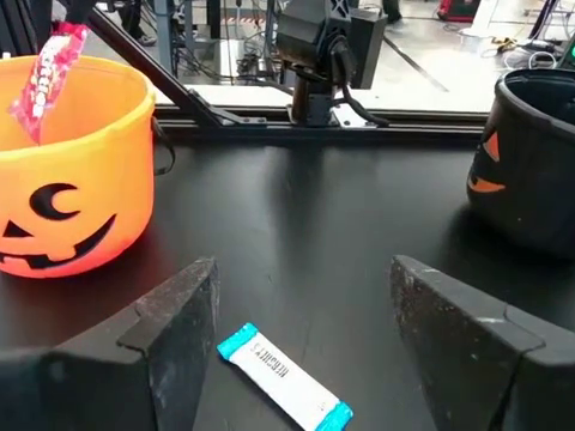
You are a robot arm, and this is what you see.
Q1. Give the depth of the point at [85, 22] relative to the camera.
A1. 26.5 centimetres

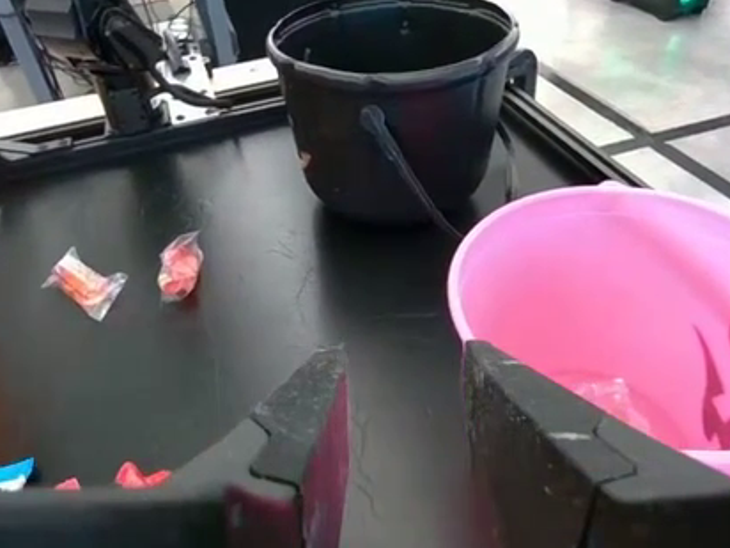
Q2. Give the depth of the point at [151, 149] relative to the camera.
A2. 57.7 centimetres

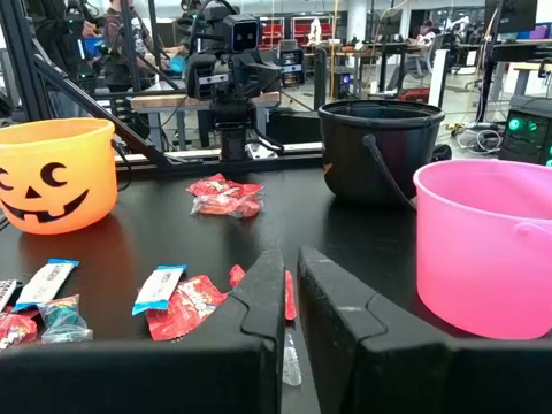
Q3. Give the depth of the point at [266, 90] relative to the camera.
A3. 54.2 centimetres

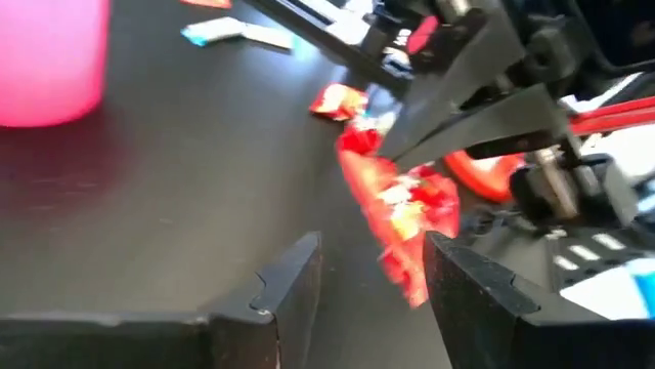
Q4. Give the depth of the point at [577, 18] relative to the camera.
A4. 14.6 centimetres

